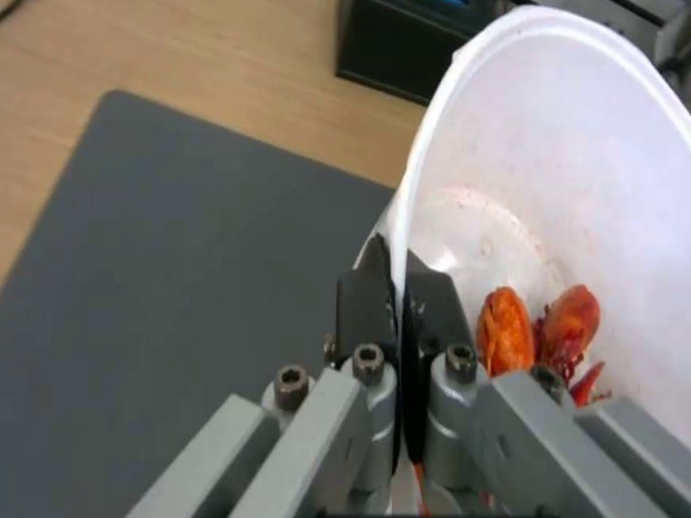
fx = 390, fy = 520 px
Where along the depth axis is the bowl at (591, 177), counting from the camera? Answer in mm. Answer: 216 mm
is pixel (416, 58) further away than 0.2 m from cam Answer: Yep
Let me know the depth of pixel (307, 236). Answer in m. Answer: 0.384 m
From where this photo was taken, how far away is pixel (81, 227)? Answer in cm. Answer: 32.2 cm
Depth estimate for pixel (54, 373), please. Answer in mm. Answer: 272 mm
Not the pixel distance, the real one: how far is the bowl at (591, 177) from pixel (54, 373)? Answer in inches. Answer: 14.3 in
